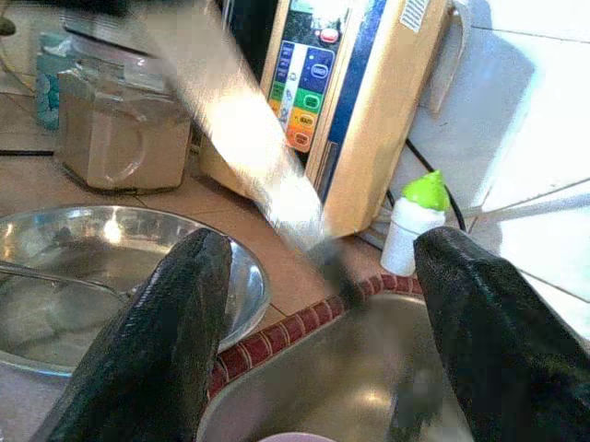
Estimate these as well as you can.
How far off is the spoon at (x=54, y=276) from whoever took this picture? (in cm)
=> Approximately 23 centimeters.
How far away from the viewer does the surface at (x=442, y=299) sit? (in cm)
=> Approximately 9 centimeters.
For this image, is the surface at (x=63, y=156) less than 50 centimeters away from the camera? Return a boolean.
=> True
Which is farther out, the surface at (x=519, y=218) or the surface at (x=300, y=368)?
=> The surface at (x=519, y=218).
